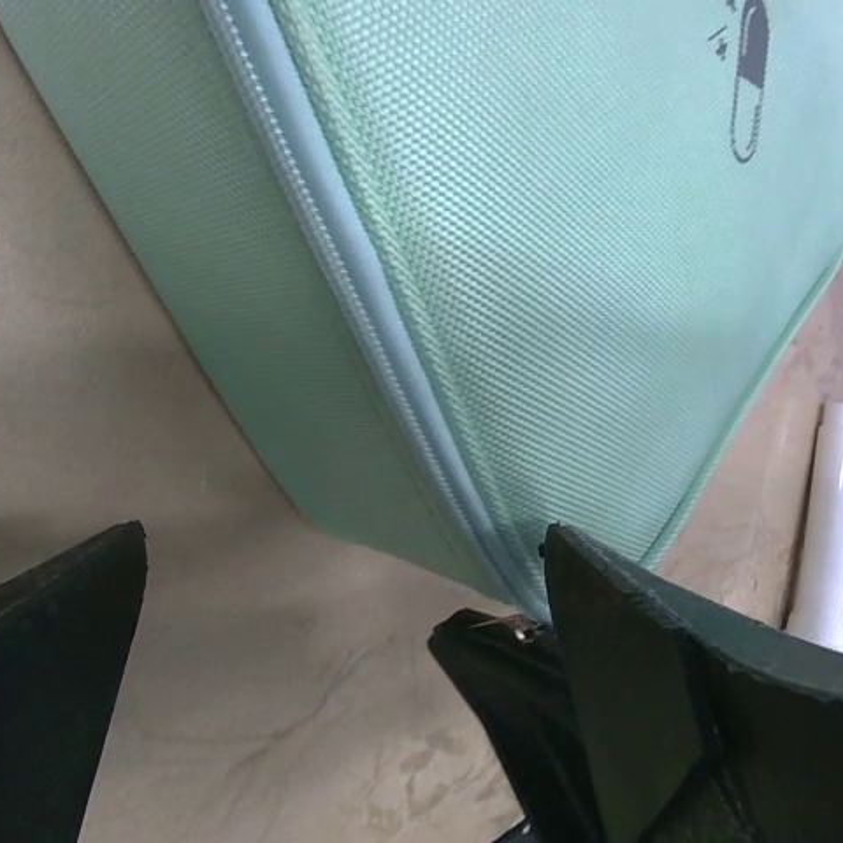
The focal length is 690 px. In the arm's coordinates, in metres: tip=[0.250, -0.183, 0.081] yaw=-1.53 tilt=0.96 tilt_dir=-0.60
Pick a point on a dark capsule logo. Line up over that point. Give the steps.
Dark capsule logo: at (745, 106)
Going straight down, the gripper lands at: (195, 487)
Offset right in the picture ≈ 0.107 m
Offset up in the picture ≈ 0.105 m
Picture right, in the arm's axes = (cos(yaw), sin(yaw)) = (cos(-1.53), sin(-1.53)) = (0.041, -0.999)
Picture up, in the arm's axes = (-sin(yaw), cos(yaw)) = (0.999, 0.041)
Move = offset right × picture right + offset up × picture up = 0.107 × (0.041, -0.999) + 0.105 × (0.999, 0.041) = (0.109, -0.103) m
Target = tip + move = (0.250, -0.183) + (0.109, -0.103) = (0.359, -0.286) m
Length of the move = √(0.109² + (-0.103)²) = 0.150 m
Lined up before moving (within 0.02 m)? 0.150 ≥ 0.02, so no
